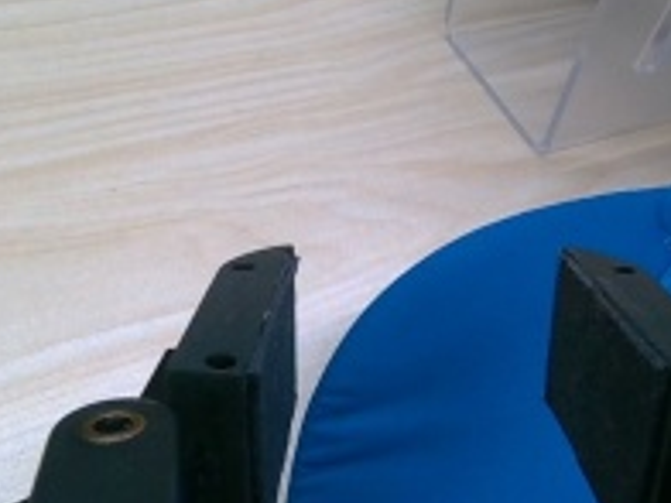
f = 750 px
- Do you think the spot at pixel (309,100) or the spot at pixel (196,292) is closer to the camera?
= spot at pixel (196,292)
- Work out how far the spot at pixel (532,32) is from the spot at pixel (73,94). Answer in millimetres. Leave out the unit.
= 159
- Is the spot at pixel (258,148) more than 93 millimeters from where the picture was taken? (Y/N)
= Y
